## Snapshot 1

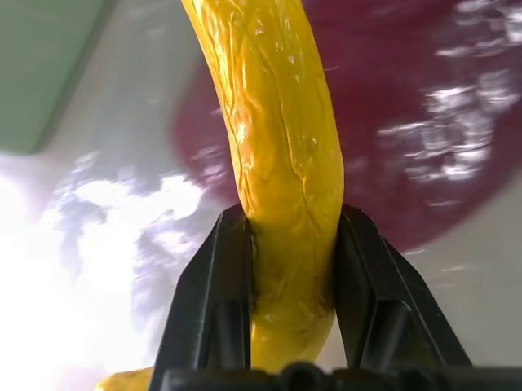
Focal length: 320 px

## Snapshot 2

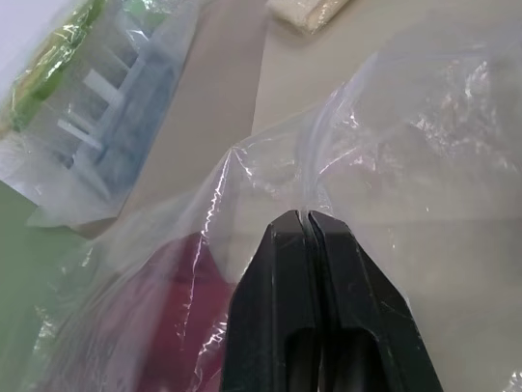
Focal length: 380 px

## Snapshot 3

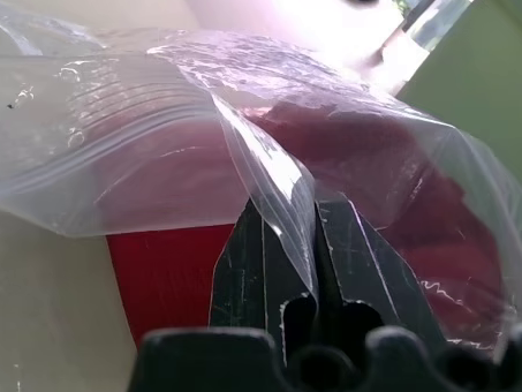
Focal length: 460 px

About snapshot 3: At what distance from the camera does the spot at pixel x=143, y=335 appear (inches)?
5.9 inches
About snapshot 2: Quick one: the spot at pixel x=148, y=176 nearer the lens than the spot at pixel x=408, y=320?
no
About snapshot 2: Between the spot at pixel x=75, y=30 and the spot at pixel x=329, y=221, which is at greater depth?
the spot at pixel x=75, y=30
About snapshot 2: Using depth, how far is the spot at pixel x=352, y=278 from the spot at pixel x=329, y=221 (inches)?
0.8 inches
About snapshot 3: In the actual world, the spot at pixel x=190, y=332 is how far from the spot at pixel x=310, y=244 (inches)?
1.0 inches
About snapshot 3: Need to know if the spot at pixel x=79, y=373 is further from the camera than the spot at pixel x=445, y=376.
yes
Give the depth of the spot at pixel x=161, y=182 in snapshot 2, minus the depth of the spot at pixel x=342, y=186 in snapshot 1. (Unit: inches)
9.1 inches
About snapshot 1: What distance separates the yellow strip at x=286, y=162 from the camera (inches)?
2.7 inches
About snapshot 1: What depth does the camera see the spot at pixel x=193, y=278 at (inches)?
2.6 inches
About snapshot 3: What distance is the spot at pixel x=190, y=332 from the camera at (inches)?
2.4 inches
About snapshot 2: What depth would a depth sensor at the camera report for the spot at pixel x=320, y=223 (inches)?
3.3 inches
